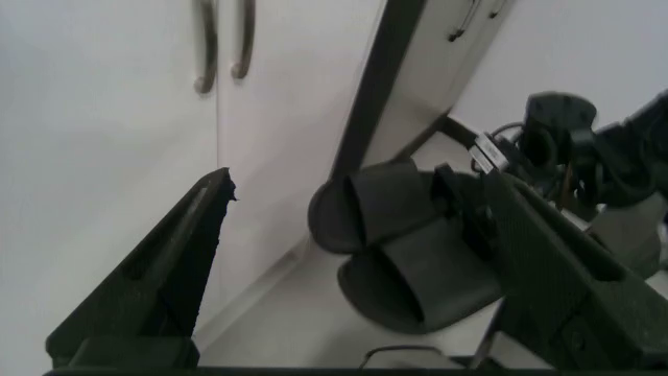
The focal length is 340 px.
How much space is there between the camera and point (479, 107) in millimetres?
1288

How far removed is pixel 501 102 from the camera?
1.230 metres

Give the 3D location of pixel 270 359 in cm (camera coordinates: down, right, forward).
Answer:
(35.1, -12.3, 70.9)

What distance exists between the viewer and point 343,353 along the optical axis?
0.756m

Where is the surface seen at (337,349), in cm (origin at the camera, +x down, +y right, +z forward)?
(35.2, 1.7, 75.9)

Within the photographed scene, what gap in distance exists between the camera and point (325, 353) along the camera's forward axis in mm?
747

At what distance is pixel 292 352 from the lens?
73.7cm

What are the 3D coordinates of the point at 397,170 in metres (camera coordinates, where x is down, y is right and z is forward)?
(-0.024, 0.077, 0.393)

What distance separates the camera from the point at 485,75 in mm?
1217

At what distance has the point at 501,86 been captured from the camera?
3.944 feet

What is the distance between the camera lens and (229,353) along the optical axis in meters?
0.706

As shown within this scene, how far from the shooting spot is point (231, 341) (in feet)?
2.367
